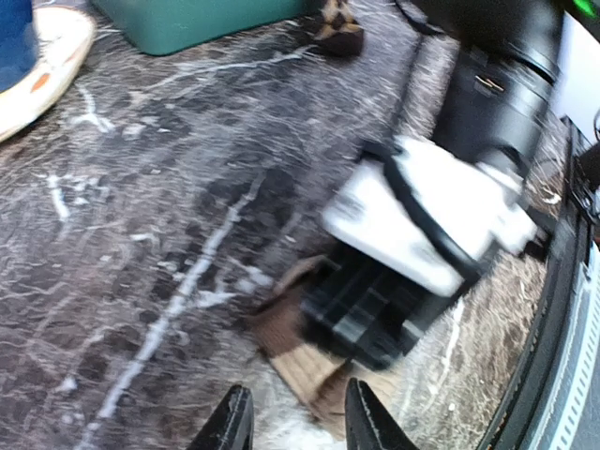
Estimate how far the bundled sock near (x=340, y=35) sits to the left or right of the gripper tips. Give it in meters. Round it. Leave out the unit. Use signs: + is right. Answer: 0.05
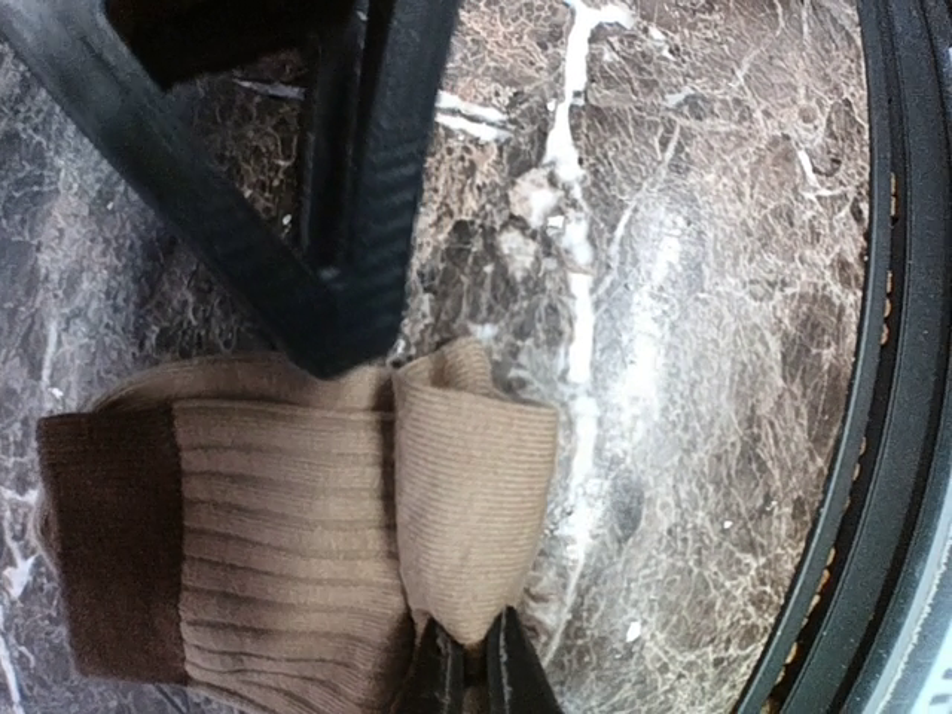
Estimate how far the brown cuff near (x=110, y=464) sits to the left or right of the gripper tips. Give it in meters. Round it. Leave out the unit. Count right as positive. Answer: -0.08
